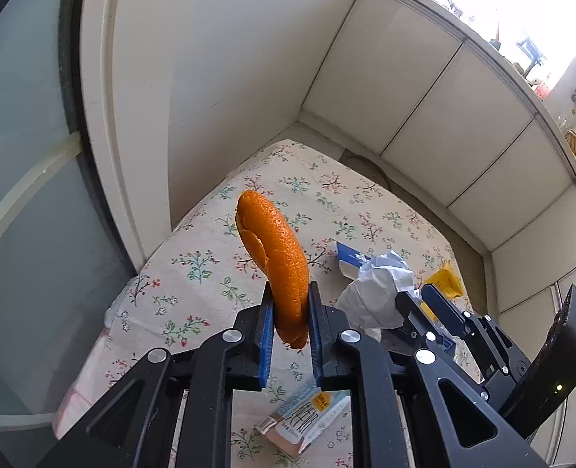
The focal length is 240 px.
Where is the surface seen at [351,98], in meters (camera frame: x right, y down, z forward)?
(0.251, -0.537, 0.843)

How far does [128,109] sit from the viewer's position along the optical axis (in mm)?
123

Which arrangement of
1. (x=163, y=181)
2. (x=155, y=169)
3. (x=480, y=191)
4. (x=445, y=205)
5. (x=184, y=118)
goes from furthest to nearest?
(x=445, y=205), (x=480, y=191), (x=184, y=118), (x=163, y=181), (x=155, y=169)

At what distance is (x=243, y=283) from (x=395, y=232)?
0.294 m

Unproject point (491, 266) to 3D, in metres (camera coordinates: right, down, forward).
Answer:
(1.057, 0.175, 0.940)

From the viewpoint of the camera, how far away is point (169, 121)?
32.8 cm

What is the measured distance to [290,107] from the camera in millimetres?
845

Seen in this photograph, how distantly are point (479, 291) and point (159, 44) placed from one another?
1.332 m

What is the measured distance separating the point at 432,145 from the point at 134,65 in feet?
3.310

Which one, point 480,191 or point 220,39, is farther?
point 480,191

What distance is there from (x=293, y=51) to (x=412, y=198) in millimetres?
823

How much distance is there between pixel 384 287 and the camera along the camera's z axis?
0.187 meters

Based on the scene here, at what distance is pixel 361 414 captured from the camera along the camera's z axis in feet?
0.148

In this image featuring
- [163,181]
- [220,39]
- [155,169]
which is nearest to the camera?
[155,169]

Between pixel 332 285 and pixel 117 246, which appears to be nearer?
pixel 117 246

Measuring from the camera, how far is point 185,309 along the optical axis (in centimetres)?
24.6

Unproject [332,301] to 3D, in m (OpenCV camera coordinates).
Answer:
(0.060, 0.092, 0.321)

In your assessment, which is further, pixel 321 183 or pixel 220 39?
pixel 321 183

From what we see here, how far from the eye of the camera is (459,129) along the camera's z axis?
705mm

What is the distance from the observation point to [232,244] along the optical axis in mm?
315

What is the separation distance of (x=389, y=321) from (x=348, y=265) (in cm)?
12.6

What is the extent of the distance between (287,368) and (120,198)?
246 millimetres

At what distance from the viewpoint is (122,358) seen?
0.190 m
